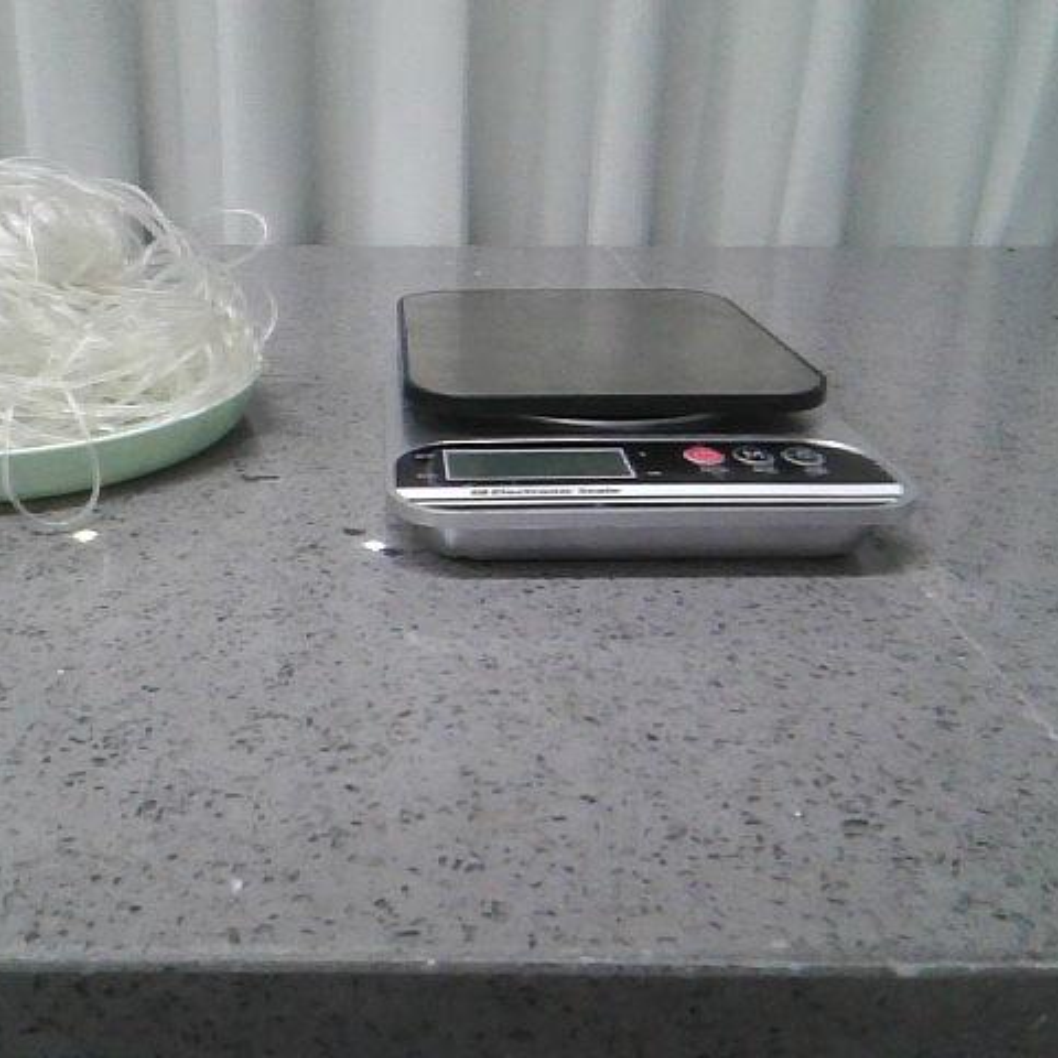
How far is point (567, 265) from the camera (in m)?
0.82
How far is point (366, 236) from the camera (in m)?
0.79
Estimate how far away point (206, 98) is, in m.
0.79
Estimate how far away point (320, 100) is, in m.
0.80
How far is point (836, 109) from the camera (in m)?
0.72
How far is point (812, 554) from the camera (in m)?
0.30
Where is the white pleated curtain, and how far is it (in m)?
(349, 124), 0.804 m
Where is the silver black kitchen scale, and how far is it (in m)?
(602, 426), 0.343 m
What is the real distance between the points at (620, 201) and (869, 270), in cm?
22.4
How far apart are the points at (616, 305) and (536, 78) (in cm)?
18.2
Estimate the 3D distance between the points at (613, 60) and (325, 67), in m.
0.21
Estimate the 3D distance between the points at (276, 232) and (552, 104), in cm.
22.5
